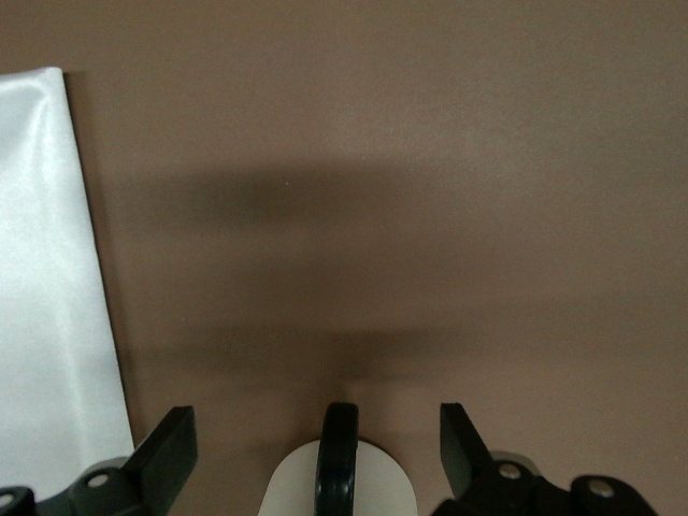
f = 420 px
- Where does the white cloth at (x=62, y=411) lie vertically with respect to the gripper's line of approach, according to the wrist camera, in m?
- 0.04 m down
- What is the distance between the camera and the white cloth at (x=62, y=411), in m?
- 0.25 m
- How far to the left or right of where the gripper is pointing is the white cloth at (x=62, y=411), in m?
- 0.16 m left
